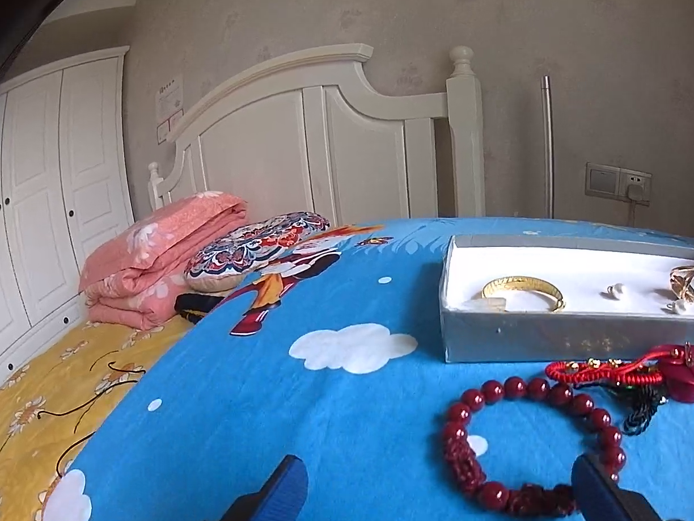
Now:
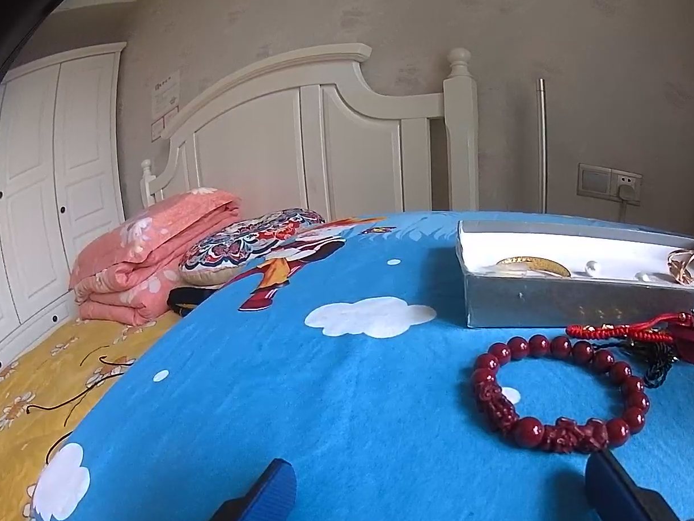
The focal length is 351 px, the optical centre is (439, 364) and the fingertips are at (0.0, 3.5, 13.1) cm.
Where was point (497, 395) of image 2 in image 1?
[463, 455]
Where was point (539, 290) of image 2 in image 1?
[520, 324]
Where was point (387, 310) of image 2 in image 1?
[369, 340]
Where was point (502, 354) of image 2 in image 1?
[474, 402]
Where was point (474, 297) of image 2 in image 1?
[452, 333]
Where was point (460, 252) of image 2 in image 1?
[442, 281]
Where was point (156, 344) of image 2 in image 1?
[155, 367]
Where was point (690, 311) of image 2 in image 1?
[684, 344]
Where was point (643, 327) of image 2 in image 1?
[628, 370]
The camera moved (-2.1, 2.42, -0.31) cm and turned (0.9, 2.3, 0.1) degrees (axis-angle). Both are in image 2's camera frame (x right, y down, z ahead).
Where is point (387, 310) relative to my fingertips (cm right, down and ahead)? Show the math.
Same point in image 1: (369, 340)
Lens distortion: small
With the camera's turn undone = (369, 340) rotated by (-0.9, -2.3, -0.1) degrees = (354, 345)
Disparity in y = 345 - 310 = 35 px
Pixels from centre = 345 - 364 = -19 px
Depth = (focal length × move down - pixels from centre × move ahead) / disparity = (351 × 2.42 - (-19) × (-0.31)) / 35 = (849.42 - 5.89) / 35 = 843.53 / 35 = 24.1 cm
Right of the camera ≈ -3.7 cm
Down from the camera ≈ -3.8 cm
From the fingertips = (right, down, depth) - fingertips = (-3.7, -3.8, 24.1) - (0.0, 3.5, 13.1) = (-3.7, -7.3, 11.0) cm
Between the fingers? no
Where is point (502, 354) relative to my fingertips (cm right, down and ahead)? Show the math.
Same point in image 1: (474, 402)
Lens distortion: small
With the camera's turn undone = (474, 402) rotated by (-0.9, -2.3, -0.1) degrees = (460, 407)
Disparity in y = 407 - 354 = 53 px
Pixels from centre = 407 - 364 = 43 px
Depth = (focal length × move down - pixels from centre × move ahead) / disparity = (351 × 2.42 - 43 × (-0.31)) / 53 = (849.42 - (-13.33)) / 53 = 862.75 / 53 = 16.3 cm
Right of the camera = (x - centre x) × depth / focal length = (502 - 439) × 16.3 / 351 = 2.9 cm
Down from the camera = (y - centre y) × depth / focal length = (354 - 364) × 16.3 / 351 = -0.5 cm
From the fingertips = (right, down, depth) - fingertips = (2.9, -0.5, 16.3) - (0.0, 3.5, 13.1) = (2.9, -4.0, 3.2) cm
Between the fingers? no
